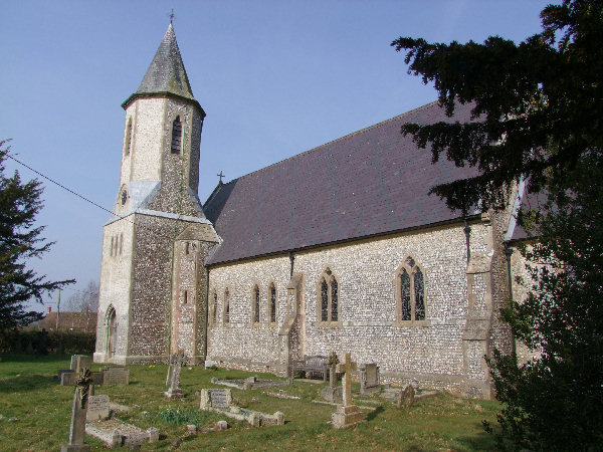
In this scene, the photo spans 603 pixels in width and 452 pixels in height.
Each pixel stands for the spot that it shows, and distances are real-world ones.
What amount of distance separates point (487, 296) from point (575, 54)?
33.6 feet

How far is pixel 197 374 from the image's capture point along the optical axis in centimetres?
2064

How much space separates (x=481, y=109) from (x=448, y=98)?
384mm

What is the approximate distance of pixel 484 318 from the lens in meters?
13.8

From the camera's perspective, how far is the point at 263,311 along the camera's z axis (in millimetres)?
21750

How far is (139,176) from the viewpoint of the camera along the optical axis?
85.9 feet

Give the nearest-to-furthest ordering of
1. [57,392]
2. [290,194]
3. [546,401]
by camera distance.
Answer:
[546,401] → [57,392] → [290,194]

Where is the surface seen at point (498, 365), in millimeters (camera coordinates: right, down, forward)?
(2126, 1498, 5262)

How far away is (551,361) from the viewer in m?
4.68

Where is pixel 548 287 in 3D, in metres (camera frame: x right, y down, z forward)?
(2.52, 0.63, 4.98)

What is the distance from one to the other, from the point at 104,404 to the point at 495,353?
865cm

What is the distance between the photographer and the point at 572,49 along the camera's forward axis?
16.0 ft

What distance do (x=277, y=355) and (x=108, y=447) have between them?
39.8 feet

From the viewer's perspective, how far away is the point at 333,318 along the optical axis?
61.6 ft

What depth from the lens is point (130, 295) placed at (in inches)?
935

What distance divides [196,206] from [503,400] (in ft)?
77.3

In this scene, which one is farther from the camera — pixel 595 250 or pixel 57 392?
pixel 57 392

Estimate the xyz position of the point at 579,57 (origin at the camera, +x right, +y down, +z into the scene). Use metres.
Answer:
(2.74, -1.66, 4.82)

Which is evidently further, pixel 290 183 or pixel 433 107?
pixel 290 183

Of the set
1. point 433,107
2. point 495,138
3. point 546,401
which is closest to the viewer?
point 546,401

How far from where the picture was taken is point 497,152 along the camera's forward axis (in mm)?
5539

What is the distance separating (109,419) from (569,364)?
952cm

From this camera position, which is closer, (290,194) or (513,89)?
(513,89)
